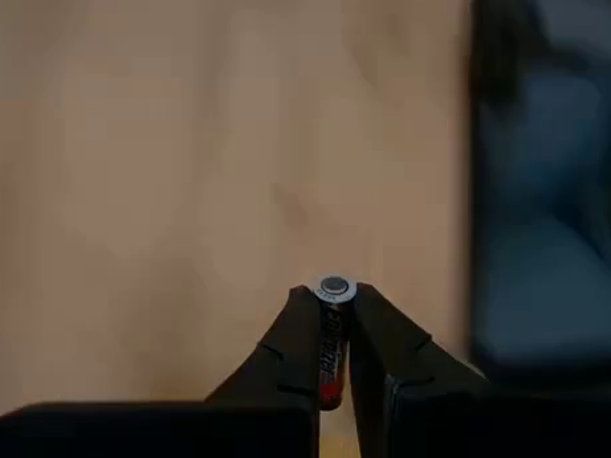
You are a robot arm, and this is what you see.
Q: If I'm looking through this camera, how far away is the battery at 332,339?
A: 0.09 m
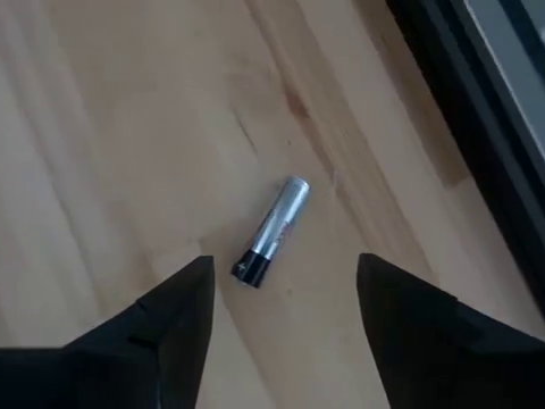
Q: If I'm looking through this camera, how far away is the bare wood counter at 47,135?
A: 0.15 m
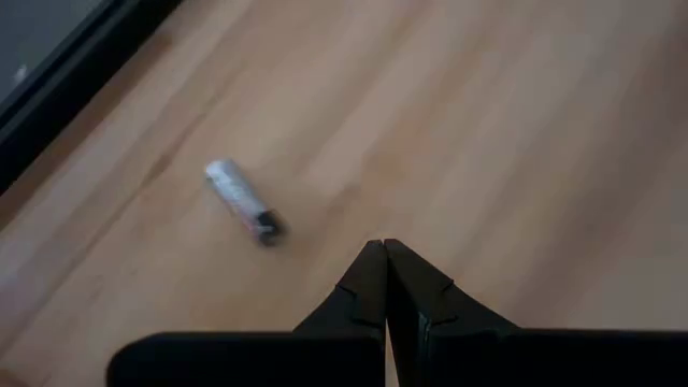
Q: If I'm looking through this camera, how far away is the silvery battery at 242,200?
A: 0.18 m
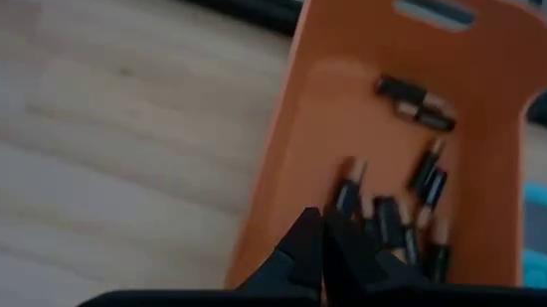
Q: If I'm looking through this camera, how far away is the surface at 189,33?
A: 0.23 m
